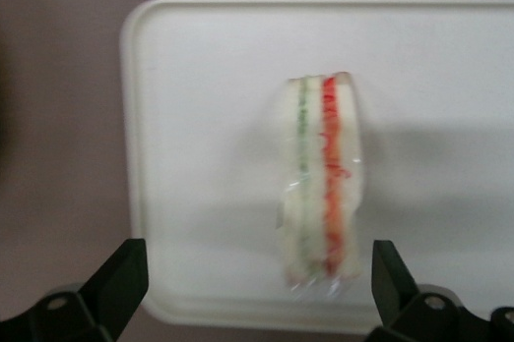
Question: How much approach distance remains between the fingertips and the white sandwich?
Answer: 8.9 centimetres more.

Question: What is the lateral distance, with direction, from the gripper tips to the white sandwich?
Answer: It's 3.2 centimetres right.

